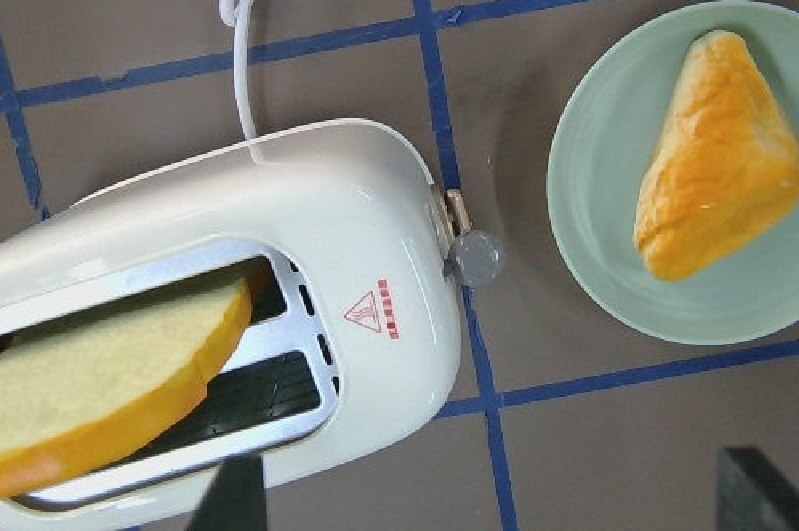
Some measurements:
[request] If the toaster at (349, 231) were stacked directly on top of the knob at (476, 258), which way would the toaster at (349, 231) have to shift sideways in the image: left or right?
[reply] Right.
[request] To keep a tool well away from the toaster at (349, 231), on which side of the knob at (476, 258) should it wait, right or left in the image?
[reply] Right.
